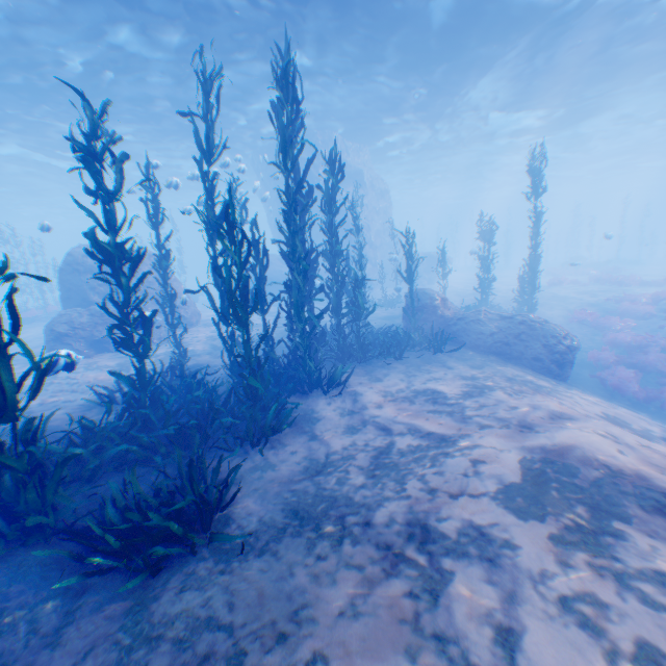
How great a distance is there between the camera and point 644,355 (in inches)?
541

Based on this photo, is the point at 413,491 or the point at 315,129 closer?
the point at 413,491

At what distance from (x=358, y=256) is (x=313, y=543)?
36.6 feet

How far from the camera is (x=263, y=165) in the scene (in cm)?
2942

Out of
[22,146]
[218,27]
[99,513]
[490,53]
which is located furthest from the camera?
[22,146]

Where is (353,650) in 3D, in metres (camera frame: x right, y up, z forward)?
(0.14, -2.23, 2.34)

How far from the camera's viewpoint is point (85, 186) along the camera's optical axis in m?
6.11

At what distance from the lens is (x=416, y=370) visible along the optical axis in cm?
981

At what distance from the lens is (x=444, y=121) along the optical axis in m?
25.2

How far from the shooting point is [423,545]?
3.15 m

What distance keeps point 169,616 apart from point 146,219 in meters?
76.6

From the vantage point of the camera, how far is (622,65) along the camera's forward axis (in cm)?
1864

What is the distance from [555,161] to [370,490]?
50673 millimetres

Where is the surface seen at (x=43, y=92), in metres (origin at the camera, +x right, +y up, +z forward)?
(-15.18, 12.61, 17.44)

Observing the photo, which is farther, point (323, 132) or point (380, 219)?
point (380, 219)

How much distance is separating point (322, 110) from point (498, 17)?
36.6 ft

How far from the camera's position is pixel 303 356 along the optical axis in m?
8.80

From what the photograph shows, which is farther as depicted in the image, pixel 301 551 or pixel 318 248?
pixel 318 248

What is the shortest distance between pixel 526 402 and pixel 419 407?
2.00 meters

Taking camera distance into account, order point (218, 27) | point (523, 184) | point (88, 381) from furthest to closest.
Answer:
point (523, 184)
point (218, 27)
point (88, 381)

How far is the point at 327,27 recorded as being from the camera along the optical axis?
13945mm

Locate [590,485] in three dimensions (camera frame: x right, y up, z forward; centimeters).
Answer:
(263, -156, 340)

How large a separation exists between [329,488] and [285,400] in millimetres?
2833
